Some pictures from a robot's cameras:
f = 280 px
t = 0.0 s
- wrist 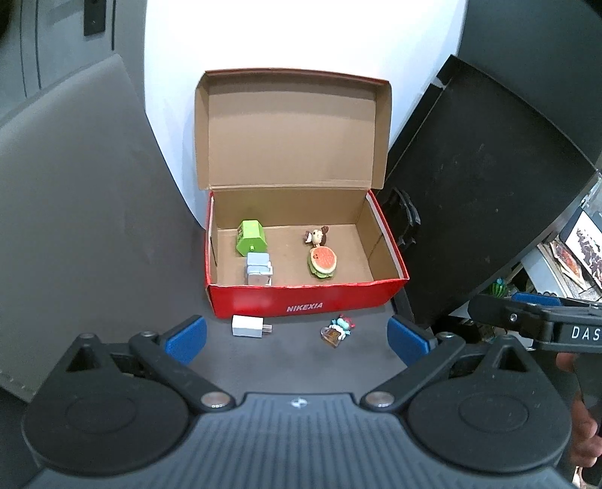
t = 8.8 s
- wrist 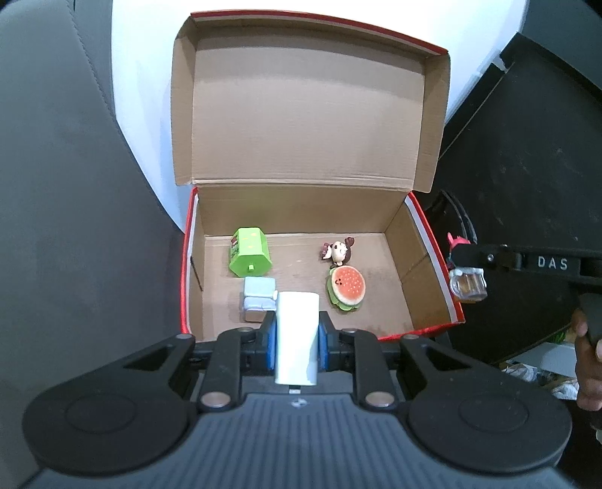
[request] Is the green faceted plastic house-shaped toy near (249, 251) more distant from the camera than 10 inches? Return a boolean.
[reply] True
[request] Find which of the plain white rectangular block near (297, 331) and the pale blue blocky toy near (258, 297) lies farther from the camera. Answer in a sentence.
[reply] Checking the plain white rectangular block near (297, 331) against the pale blue blocky toy near (258, 297), the farther from the camera turns out to be the pale blue blocky toy.
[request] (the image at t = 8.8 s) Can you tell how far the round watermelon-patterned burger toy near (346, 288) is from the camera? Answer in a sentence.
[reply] The z-distance from the camera to the round watermelon-patterned burger toy near (346, 288) is 14.8 inches.
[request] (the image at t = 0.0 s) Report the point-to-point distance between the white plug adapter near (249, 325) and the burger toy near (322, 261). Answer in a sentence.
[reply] The direct distance between the white plug adapter near (249, 325) and the burger toy near (322, 261) works out to 7.1 inches.
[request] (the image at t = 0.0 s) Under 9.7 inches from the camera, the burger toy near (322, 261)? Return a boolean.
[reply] False
